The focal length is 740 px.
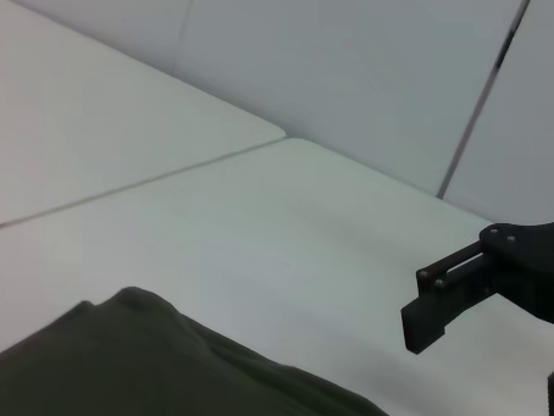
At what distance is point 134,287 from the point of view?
45.8 centimetres

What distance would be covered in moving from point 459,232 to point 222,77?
13.93 inches

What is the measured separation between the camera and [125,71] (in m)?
0.890

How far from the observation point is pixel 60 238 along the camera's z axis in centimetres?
49.3

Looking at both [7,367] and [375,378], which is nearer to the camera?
[7,367]

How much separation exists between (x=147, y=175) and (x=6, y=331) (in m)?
0.260

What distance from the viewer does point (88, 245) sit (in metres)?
0.495

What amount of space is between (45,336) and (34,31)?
2.080 ft

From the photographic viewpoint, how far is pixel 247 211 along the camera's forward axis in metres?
0.631

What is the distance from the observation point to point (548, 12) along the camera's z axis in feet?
2.440

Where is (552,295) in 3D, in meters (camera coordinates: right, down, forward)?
(0.117, 0.037, 0.322)

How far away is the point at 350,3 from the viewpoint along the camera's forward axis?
82.8cm

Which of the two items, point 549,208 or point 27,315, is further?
point 549,208

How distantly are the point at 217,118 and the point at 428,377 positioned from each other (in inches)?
17.25

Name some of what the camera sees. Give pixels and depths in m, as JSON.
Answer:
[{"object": "shirt", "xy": [132, 400], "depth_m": 0.358}]

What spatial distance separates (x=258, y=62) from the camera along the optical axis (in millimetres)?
895

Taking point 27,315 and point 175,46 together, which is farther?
point 175,46

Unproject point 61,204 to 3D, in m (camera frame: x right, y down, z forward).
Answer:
(-0.155, -0.003, 0.536)
